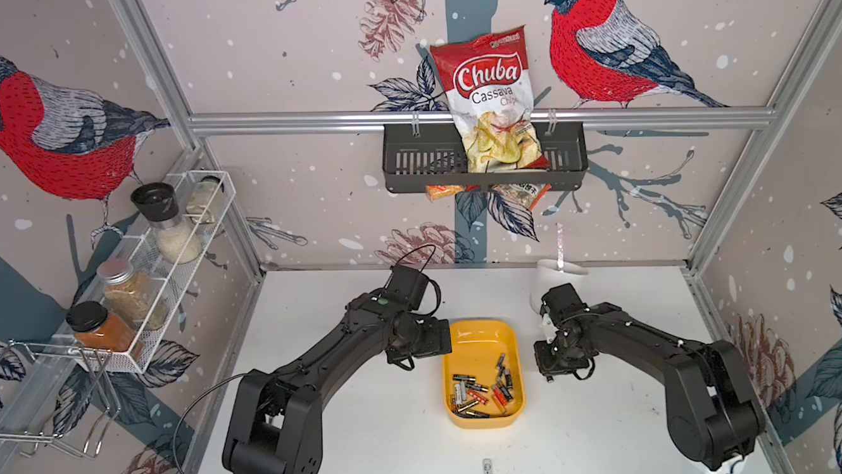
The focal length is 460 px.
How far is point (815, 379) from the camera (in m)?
0.873
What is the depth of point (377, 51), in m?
0.884
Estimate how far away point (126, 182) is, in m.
0.816
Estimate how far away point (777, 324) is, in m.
0.984
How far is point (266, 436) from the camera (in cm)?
51.5
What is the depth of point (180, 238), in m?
0.783
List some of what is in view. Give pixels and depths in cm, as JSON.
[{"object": "orange spice jar", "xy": [92, 326], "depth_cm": 59.9}, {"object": "Chuba cassava chips bag", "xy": [486, 80], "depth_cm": 83.3}, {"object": "black lid spice jar", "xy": [178, 241], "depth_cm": 78.2}, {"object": "black wire basket", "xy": [414, 161], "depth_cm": 108.4}, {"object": "white wire spice rack", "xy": [133, 293], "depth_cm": 65.6}, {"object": "aluminium frame corner post", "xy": [185, 109], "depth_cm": 92.1}]
